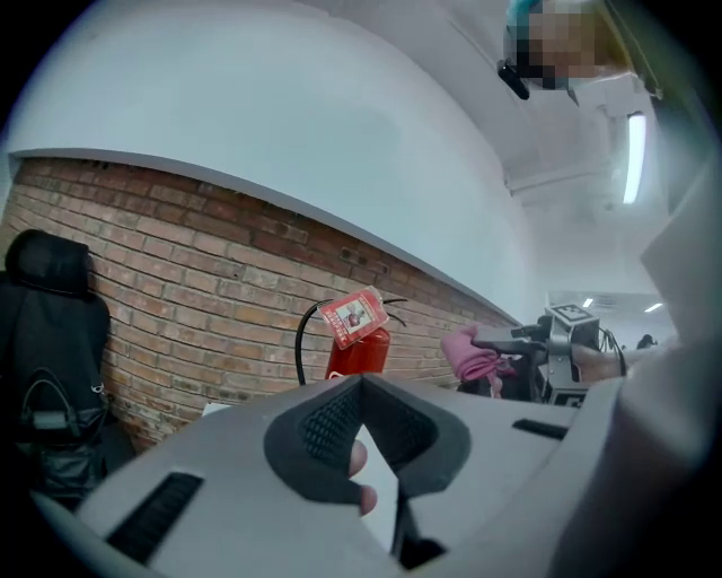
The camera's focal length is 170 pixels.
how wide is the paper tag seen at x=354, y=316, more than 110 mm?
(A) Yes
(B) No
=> B
